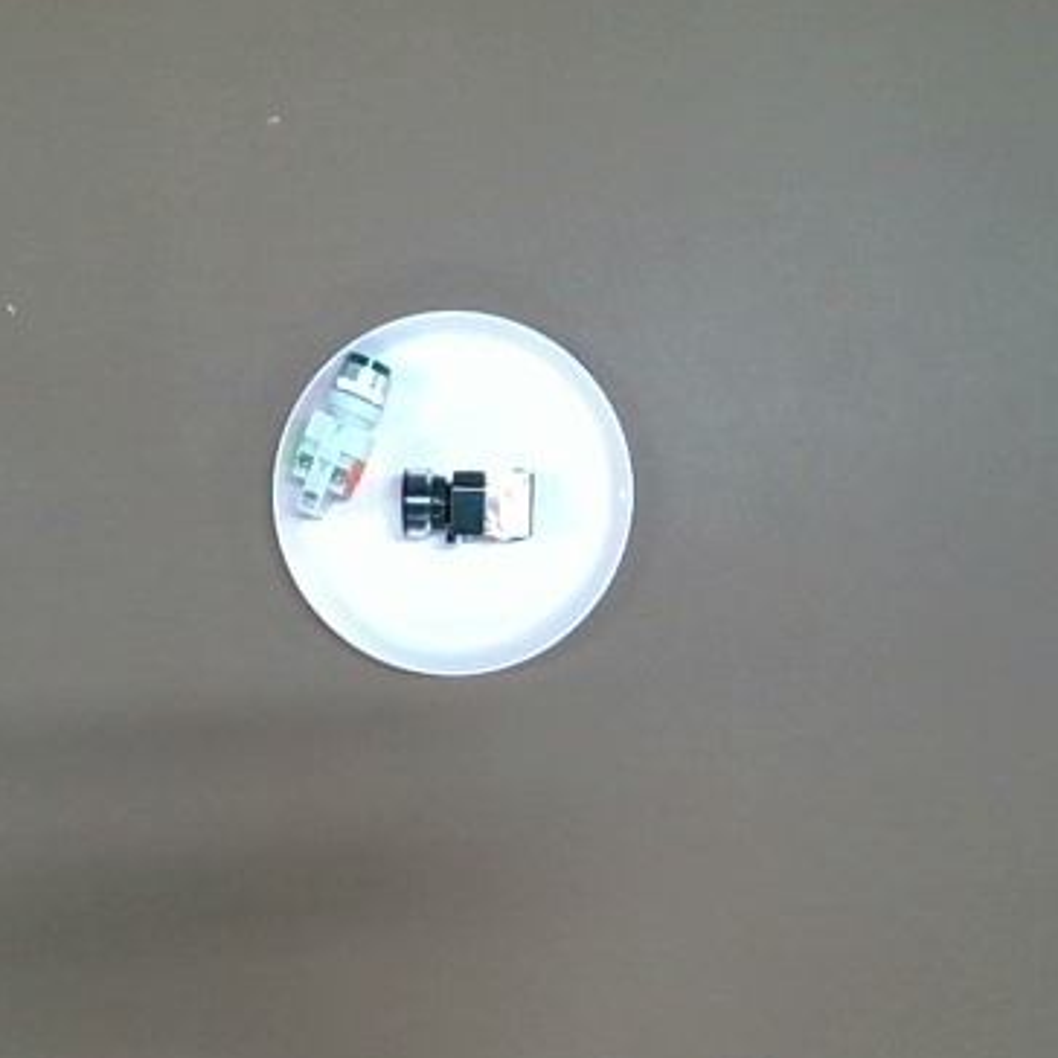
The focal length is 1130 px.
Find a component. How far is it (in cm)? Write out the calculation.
Location: (341, 434)
Opposite edges: (302, 512), (377, 361)
Span in pixels = sqrt((377 - 302)^2 + (512 - 361)^2) = 169 px
Real span ≈ 8.4 cm
Depth = focal length * real span / span in pixels = 1130 * 8.4 / 169 = 56.2 cm
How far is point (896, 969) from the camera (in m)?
0.625
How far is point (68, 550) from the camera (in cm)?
60.2
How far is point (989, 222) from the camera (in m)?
0.568
